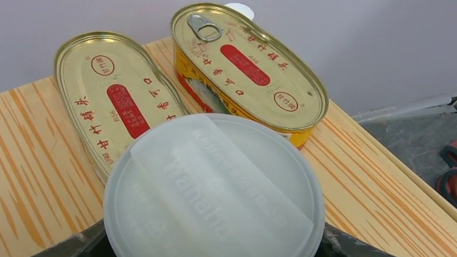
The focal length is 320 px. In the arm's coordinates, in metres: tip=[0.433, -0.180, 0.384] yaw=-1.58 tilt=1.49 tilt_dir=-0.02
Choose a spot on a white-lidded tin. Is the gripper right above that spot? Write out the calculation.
White-lidded tin: at (213, 203)
Where the gripper would land: (211, 207)
Offset right in the image ≈ -0.003 m
Offset up in the image ≈ -0.026 m
Image right, in the arm's axes = (cos(yaw), sin(yaw)) = (cos(-1.58), sin(-1.58)) = (-0.009, -1.000)
Image up, in the arm's axes = (-sin(yaw), cos(yaw)) = (1.000, -0.009)
Move = offset right × image right + offset up × image up = -0.003 × (-0.009, -1.000) + (-0.026) × (1.000, -0.009) = (-0.026, 0.003) m
Goal = tip + move = (0.433, -0.180) + (-0.026, 0.003) = (0.407, -0.177) m
Distance to move = √((-0.026)² + 0.003²) = 0.026 m
Lined up (within 0.02 m)? 0.026 ≥ 0.02, so no
